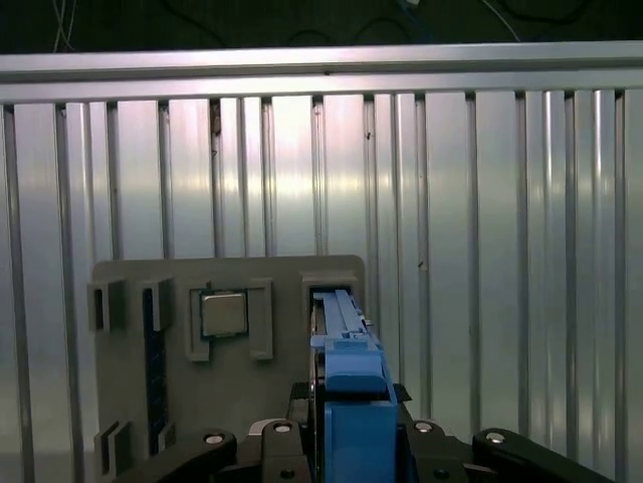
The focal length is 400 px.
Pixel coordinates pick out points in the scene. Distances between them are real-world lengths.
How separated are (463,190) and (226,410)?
25.1cm

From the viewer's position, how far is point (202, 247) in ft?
1.01

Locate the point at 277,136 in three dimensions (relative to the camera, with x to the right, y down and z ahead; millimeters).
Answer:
(-33, -86, 308)

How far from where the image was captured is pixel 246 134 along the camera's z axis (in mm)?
308

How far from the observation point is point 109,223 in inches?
12.14

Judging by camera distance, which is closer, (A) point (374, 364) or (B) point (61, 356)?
(A) point (374, 364)

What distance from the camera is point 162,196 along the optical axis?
12.18 inches

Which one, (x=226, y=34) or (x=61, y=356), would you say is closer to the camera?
(x=61, y=356)

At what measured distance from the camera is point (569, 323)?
317mm

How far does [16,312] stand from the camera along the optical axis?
309 mm

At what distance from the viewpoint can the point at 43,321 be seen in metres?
0.31

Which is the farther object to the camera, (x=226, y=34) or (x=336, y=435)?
(x=226, y=34)

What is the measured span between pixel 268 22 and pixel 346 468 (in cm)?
123.3

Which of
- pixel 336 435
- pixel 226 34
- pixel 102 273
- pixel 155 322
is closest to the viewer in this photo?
pixel 336 435

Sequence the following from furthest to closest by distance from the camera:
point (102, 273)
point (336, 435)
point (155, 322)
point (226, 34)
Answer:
point (226, 34), point (102, 273), point (155, 322), point (336, 435)

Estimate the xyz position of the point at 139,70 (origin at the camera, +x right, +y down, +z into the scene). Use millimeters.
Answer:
(-139, -136, 304)

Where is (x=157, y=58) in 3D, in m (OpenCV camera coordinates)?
(-0.125, -0.145, 0.303)

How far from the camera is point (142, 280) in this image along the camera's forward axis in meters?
0.30

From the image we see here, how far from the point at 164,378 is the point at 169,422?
0.03 metres

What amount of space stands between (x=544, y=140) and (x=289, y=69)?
0.21 meters

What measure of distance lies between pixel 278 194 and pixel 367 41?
99.3cm

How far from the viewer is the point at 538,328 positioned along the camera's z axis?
1.037ft

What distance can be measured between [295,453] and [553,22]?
4.693 ft
